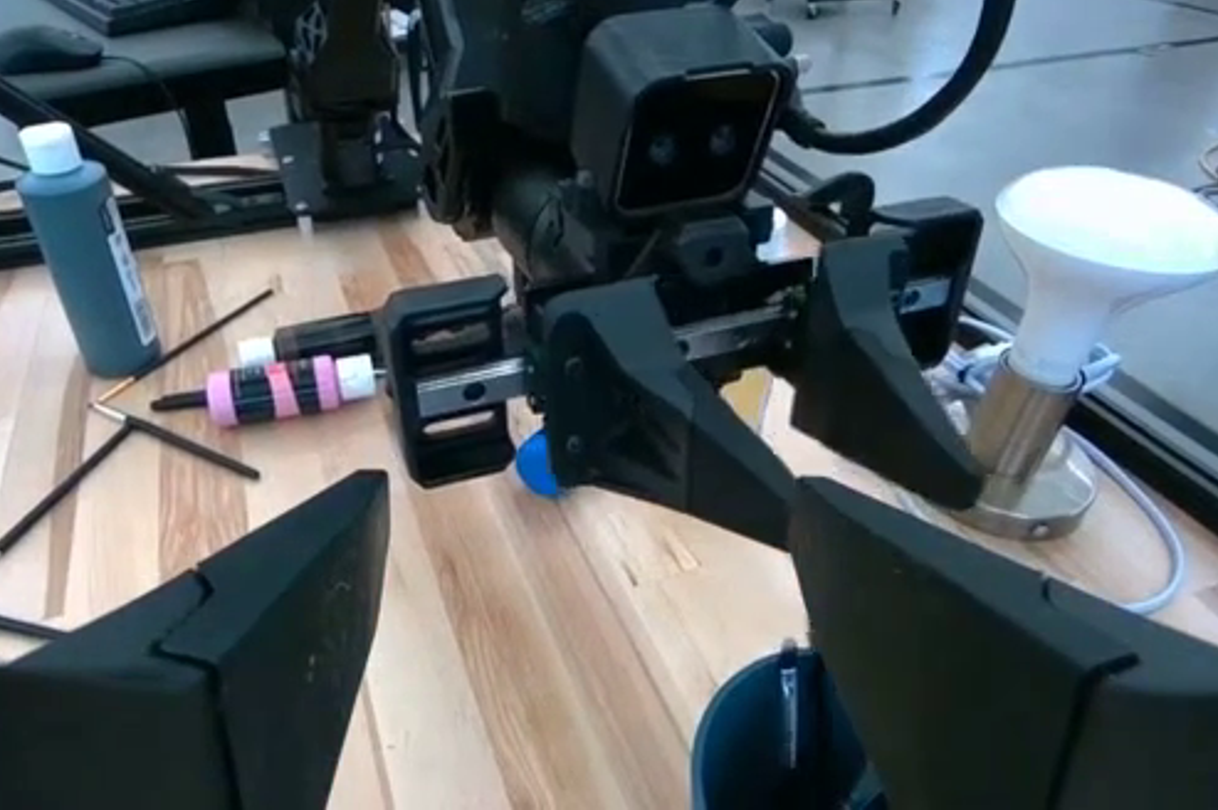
length (the bottle @ (63,188)) (m) = 0.16
the bottle @ (63,188)_width (m) = 0.05
the bottle @ (63,188) depth (from camera) (m) = 0.46
